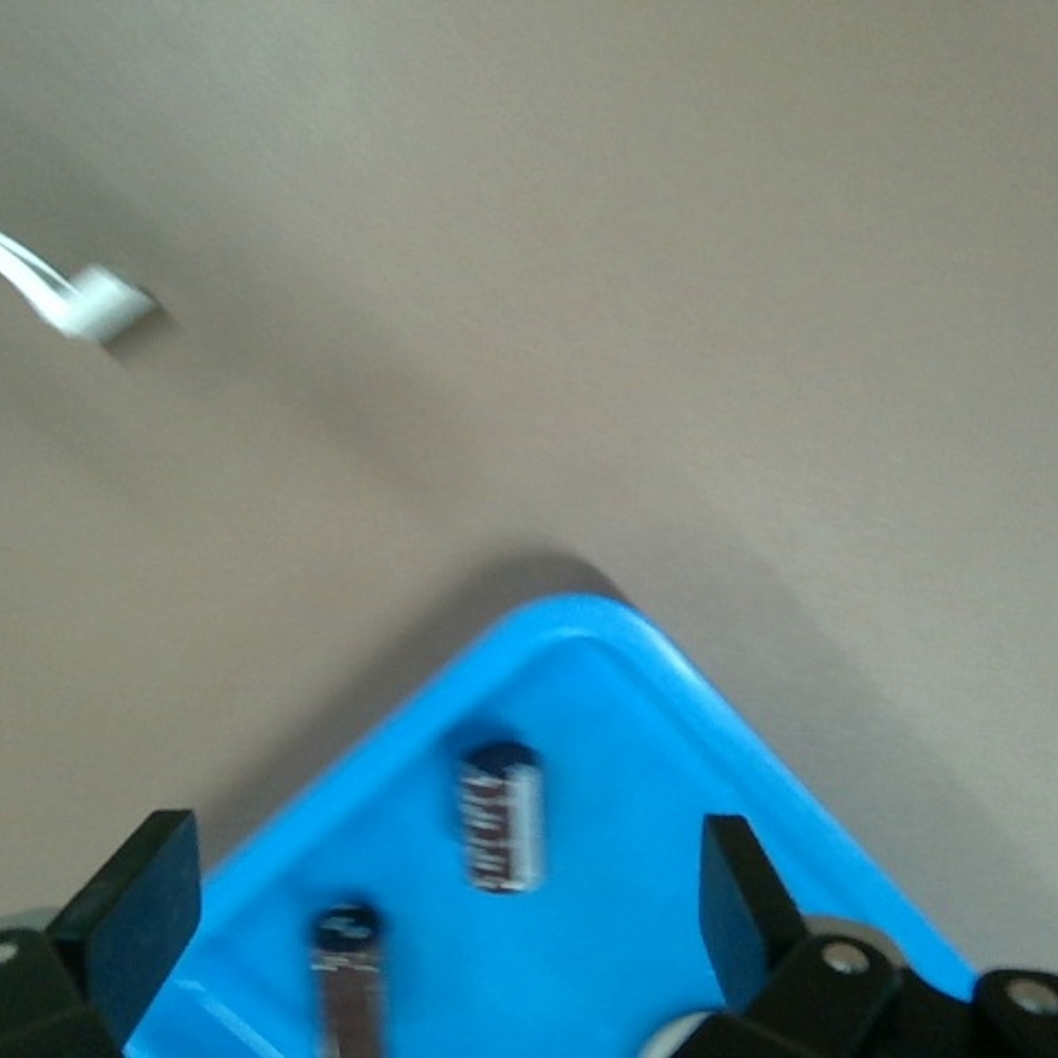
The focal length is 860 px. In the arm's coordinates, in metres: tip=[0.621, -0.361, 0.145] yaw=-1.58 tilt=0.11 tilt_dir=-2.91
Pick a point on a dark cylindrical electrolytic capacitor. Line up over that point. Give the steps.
Dark cylindrical electrolytic capacitor: pixel (503, 781)
Spot straight below the gripper: (461, 657)
Error right in the image ≈ 0.013 m
Error up in the image ≈ -0.041 m
Image right, in the arm's axes = (cos(yaw), sin(yaw)) = (cos(-1.58), sin(-1.58)) = (-0.009, -1.000)
Image up, in the arm's axes = (-sin(yaw), cos(yaw)) = (1.000, -0.009)
Move = error right × image right + error up × image up = 0.013 × (-0.009, -1.000) + (-0.041) × (1.000, -0.009) = (-0.041, -0.013) m
Goal = tip + move = (0.621, -0.361) + (-0.041, -0.013) = (0.580, -0.374) m
Length of the move = √((-0.041)² + (-0.013)²) = 0.043 m
Already lined up (within 0.02 m)? 0.043 ≥ 0.02, so no
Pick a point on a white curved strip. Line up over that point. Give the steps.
White curved strip: pixel (95, 307)
Spot straight below the gripper: (461, 657)
Error right in the image ≈ -0.110 m
Error up in the image ≈ 0.114 m
Image right, in the arm's axes = (cos(yaw), sin(yaw)) = (cos(-1.58), sin(-1.58)) = (-0.009, -1.000)
Image up, in the arm's axes = (-sin(yaw), cos(yaw)) = (1.000, -0.009)
Move = error right × image right + error up × image up = -0.110 × (-0.009, -1.000) + 0.114 × (1.000, -0.009) = (0.115, 0.109) m
Goal = tip + move = (0.621, -0.361) + (0.115, 0.109) = (0.736, -0.252) m
Length of the move = √(0.115² + 0.109²) = 0.158 m
Already lined up (within 0.02 m)? 0.158 ≥ 0.02, so no
